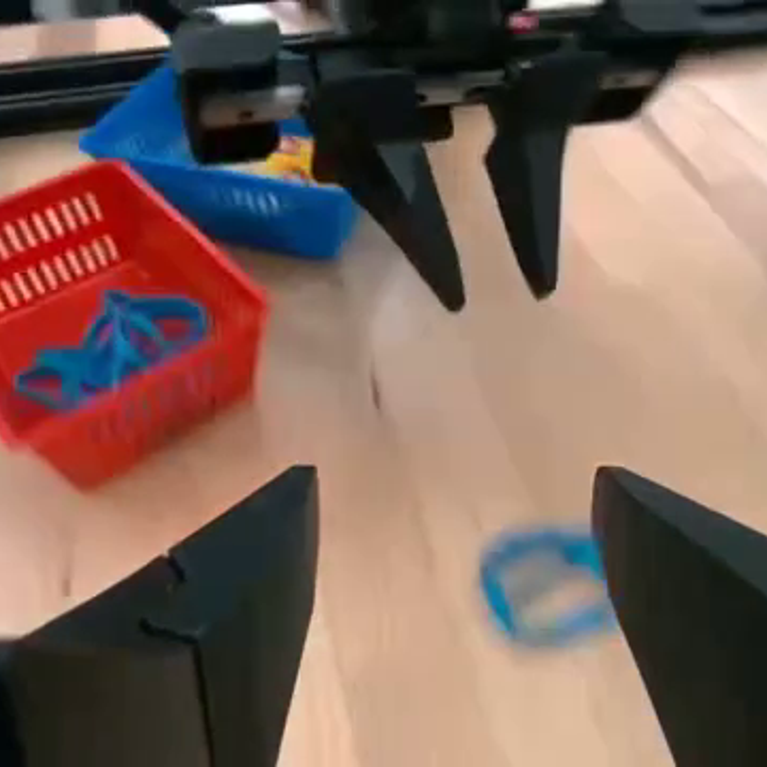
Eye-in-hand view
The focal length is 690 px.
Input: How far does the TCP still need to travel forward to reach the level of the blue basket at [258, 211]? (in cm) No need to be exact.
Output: 28 cm.
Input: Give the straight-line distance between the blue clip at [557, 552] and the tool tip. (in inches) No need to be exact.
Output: 7 in.
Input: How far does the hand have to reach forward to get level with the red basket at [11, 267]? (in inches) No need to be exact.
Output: 10 in.
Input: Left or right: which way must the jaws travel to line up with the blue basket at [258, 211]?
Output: Left.
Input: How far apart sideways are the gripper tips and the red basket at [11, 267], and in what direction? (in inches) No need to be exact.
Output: Left 8 in.
